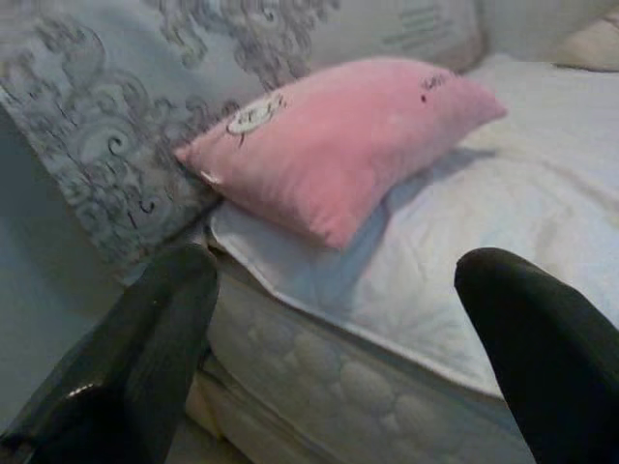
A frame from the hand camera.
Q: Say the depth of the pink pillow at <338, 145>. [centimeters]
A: 40.2 cm.
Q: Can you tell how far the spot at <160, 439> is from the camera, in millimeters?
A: 69 mm.
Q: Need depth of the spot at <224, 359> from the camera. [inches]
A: 25.8 in.
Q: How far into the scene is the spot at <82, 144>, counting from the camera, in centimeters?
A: 44.5 cm.
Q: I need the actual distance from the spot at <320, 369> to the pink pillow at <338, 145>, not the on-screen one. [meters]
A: 0.267 m.
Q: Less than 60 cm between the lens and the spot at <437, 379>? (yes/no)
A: Yes.
